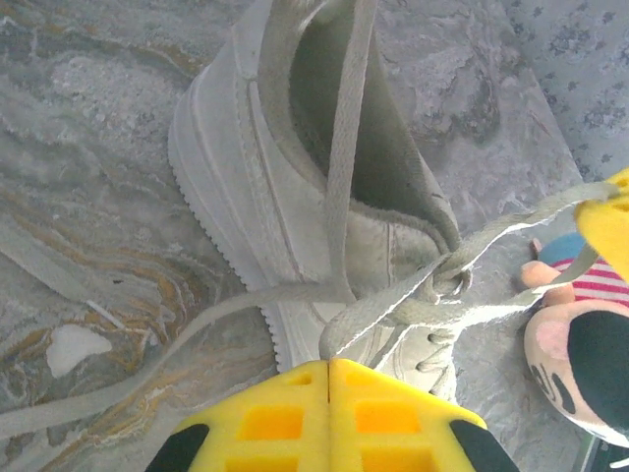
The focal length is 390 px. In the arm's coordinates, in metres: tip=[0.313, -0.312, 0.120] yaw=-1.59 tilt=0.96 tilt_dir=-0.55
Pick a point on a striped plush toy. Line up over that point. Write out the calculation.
Striped plush toy: pixel (577, 336)
Spot straight below the gripper: (192, 377)
Offset right in the picture ~ 0.252 m
Offset up in the picture ~ 0.026 m
Picture right, in the arm's axes = (cos(yaw), sin(yaw)) = (cos(-1.59), sin(-1.59)) = (-0.019, -1.000)
Picture up, in the arm's axes = (-sin(yaw), cos(yaw)) = (1.000, -0.019)
Move = offset right * picture right + offset up * picture up = 0.252 * (-0.019, -1.000) + 0.026 * (1.000, -0.019) = (0.021, -0.252) m
New position = tip + move = (0.313, -0.312) + (0.021, -0.252) = (0.334, -0.564) m
Length of the move = sqrt(0.021**2 + (-0.252)**2) = 0.253 m
Already lined up (within 0.02 m)? 0.253 >= 0.02, so no
